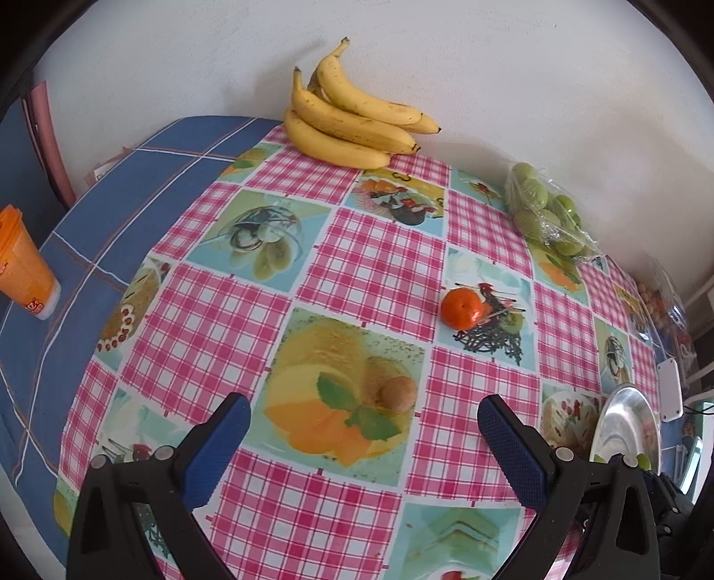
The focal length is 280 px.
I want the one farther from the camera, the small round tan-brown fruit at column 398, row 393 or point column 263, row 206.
point column 263, row 206

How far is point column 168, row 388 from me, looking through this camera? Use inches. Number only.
6.7

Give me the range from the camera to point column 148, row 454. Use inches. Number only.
5.5

